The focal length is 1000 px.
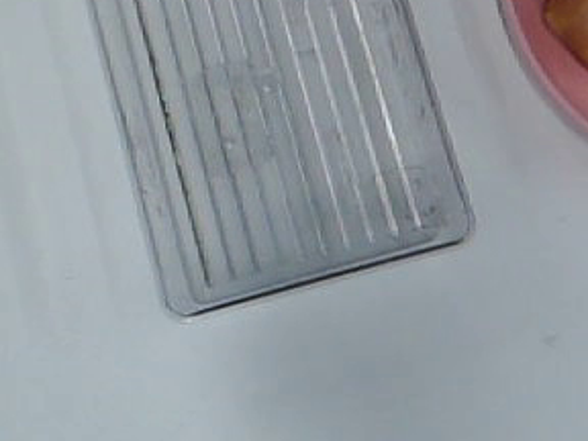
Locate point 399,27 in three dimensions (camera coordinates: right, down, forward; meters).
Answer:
(0.050, -0.092, 0.471)

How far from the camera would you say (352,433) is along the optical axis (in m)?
0.451

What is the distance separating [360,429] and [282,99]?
0.504ft

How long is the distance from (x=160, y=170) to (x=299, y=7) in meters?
0.101

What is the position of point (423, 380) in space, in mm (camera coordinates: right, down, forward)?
(58, 71, 453)

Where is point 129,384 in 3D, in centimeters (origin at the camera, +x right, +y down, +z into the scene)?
(-7.2, 7.2, 45.4)

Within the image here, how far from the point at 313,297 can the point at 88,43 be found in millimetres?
158

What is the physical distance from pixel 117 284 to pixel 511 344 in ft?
0.587

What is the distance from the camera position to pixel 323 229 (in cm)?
46.1

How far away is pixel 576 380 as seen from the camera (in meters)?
0.452

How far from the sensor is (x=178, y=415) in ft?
1.483

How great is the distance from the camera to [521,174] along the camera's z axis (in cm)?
46.4

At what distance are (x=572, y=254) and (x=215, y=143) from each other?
17.2 centimetres

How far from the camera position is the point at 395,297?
18.02 inches

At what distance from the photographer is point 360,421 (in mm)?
451

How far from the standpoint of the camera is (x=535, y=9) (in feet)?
1.507

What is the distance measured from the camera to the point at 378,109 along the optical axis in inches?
18.38
